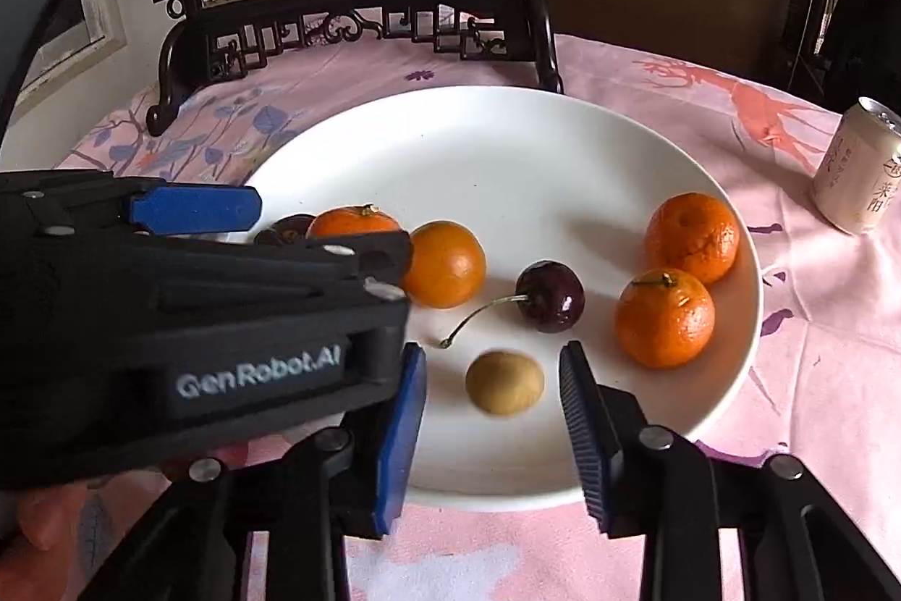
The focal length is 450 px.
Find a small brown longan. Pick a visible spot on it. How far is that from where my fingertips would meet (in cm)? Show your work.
Where the fingertips would meet: at (500, 365), depth ≈ 12.9 cm
Small brown longan: at (504, 382), depth ≈ 14.7 cm
Forward = object depth − fingertip depth = 14.7 − 12.9 = 1.8 cm
Right of the fingertips ≈ 0.2 cm
Down from the fingertips ≈ 1.1 cm
Straight-line distance = √(forward² + right² + down²) = √(1.8² + 0.2² + 1.1²) = 2.1 cm
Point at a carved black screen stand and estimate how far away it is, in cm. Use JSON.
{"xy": [358, 31], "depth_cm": 36.7}
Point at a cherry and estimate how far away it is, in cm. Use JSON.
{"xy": [550, 295], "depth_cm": 17.3}
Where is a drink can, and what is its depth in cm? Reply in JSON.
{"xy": [863, 165], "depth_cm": 22.3}
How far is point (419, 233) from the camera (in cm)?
18.0
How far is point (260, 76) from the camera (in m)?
0.384
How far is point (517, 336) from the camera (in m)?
0.187
